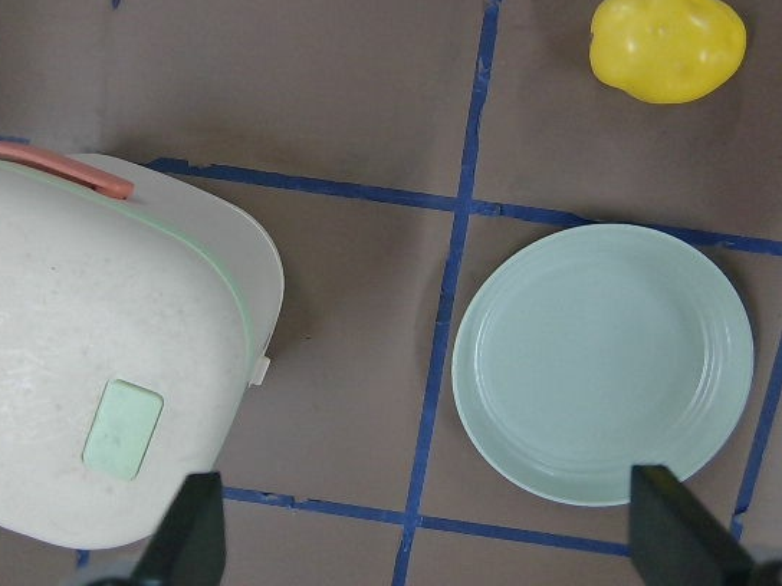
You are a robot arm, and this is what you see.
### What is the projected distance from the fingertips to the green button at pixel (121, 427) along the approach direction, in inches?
Approximately 5.1 inches

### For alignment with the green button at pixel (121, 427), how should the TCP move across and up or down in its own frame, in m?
0.123 metres to the left, 0.035 metres down

